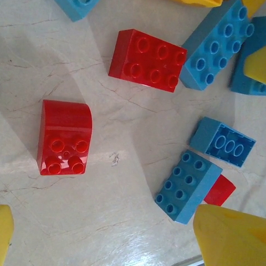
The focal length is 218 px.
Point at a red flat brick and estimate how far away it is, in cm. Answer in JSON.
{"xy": [149, 60], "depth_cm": 14.6}
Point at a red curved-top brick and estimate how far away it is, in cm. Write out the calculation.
Pixel: (64, 139)
Edge pixels: (61, 175), (68, 102)
Size in pixels = sqrt((68 - 61)^2 + (175 - 102)^2) = 73 px
True size ≈ 5.0 cm
Depth = focal length * true size / size in pixels = 218 * 5.0 / 73 = 14.9 cm
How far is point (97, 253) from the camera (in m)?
0.218
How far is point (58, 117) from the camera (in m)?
0.140
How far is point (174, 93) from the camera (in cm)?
18.8
